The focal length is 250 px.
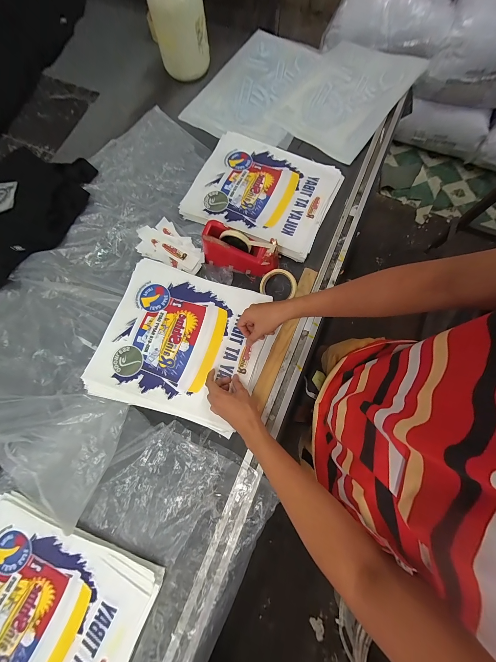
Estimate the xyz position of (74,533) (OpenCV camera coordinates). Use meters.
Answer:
(-0.357, 0.416, 0.515)

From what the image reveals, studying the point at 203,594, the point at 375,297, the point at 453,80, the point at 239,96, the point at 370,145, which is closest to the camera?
the point at 375,297

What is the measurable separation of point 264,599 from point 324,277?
1.45m

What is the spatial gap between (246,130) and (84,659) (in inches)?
53.74

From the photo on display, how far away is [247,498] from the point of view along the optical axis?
52.3 cm

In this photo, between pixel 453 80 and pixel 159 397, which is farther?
pixel 453 80

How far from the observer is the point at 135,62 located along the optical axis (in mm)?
1028

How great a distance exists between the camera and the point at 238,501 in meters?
0.52

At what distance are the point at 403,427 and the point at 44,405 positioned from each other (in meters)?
0.72

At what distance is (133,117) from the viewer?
1023mm

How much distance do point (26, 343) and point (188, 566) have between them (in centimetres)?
63.7

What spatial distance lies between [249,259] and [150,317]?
11.48 inches

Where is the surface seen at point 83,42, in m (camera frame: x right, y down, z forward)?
(-0.726, -1.272, 1.103)

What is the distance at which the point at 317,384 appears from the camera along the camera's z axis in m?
1.36

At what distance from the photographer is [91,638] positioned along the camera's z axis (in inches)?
18.23

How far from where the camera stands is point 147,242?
713 millimetres

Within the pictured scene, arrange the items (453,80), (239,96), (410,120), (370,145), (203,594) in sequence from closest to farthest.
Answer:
(203,594) < (370,145) < (239,96) < (453,80) < (410,120)

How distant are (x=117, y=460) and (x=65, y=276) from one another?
1.648 feet

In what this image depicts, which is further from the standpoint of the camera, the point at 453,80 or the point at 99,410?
the point at 453,80

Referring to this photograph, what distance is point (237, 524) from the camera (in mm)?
519

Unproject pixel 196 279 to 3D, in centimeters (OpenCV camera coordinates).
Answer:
(-13.4, -13.3, 64.7)

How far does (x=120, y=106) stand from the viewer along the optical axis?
103.5 centimetres
